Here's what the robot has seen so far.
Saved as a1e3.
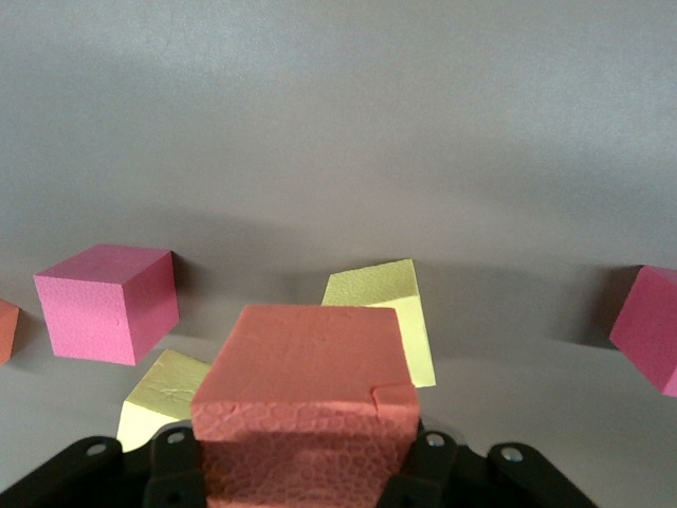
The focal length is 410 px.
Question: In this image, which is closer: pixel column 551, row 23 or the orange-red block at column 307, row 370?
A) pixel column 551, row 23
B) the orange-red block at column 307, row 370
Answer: B

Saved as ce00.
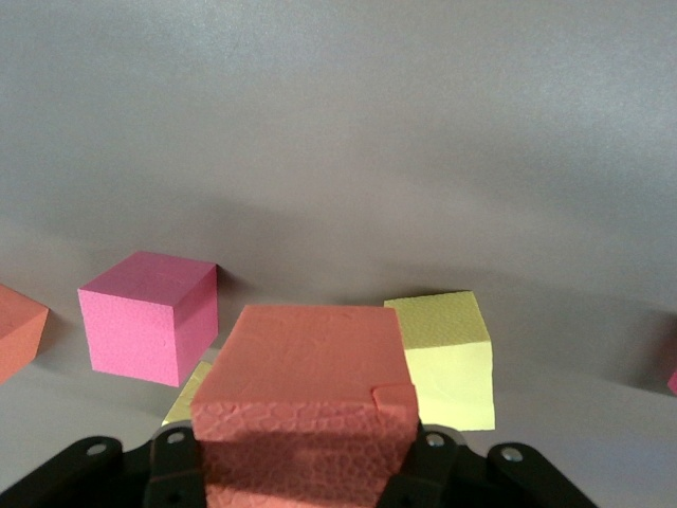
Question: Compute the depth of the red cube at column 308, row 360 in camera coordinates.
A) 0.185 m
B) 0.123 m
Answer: B

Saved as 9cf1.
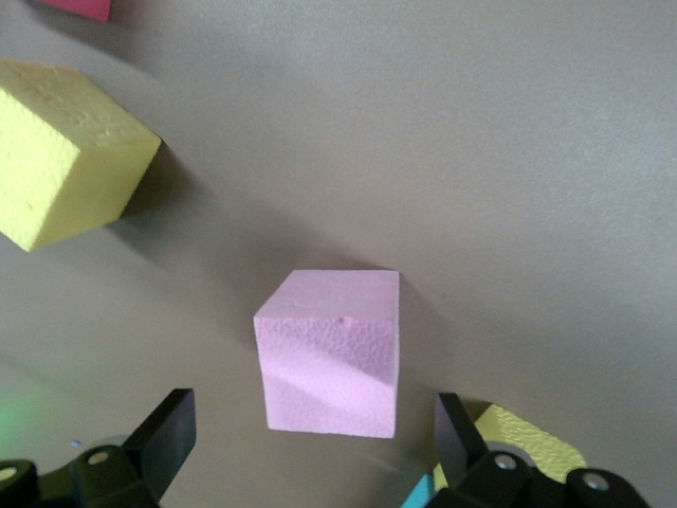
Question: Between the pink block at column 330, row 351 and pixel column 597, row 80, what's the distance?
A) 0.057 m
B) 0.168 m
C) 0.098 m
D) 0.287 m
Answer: B

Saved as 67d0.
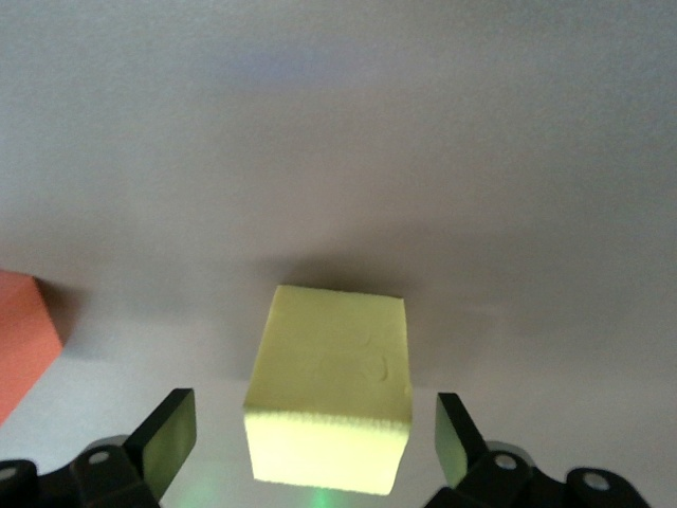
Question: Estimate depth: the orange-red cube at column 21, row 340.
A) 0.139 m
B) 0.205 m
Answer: B

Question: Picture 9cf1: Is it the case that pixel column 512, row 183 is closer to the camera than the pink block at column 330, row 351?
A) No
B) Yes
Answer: A

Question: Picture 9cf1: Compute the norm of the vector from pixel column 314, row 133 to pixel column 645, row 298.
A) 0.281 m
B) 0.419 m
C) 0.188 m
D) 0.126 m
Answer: C

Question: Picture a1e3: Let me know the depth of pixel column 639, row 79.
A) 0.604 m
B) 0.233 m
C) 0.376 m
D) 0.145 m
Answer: B

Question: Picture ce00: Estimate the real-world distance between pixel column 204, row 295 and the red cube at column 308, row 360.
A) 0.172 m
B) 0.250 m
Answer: A

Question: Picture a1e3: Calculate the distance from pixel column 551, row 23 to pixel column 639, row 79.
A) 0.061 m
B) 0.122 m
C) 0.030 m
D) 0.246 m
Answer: A

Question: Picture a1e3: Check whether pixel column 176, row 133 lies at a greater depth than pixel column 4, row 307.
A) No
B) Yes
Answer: A

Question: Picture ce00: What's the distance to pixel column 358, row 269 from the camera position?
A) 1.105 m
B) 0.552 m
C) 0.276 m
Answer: C

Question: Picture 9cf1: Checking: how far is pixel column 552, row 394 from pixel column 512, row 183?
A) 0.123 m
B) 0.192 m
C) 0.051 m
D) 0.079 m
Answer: A

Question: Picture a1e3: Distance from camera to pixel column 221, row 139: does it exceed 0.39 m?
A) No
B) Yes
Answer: A

